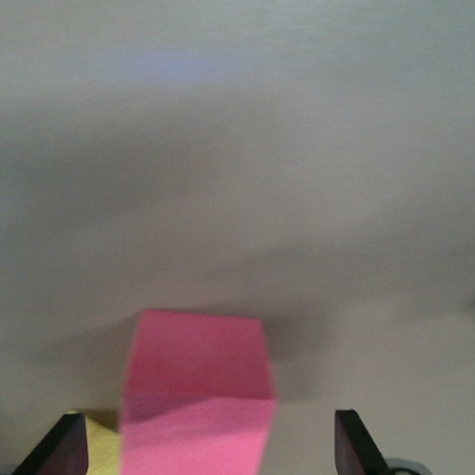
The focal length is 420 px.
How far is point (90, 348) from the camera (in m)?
0.22
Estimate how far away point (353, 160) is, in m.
0.18
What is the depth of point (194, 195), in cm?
18.5
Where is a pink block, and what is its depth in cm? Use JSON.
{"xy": [199, 398], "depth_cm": 16.4}
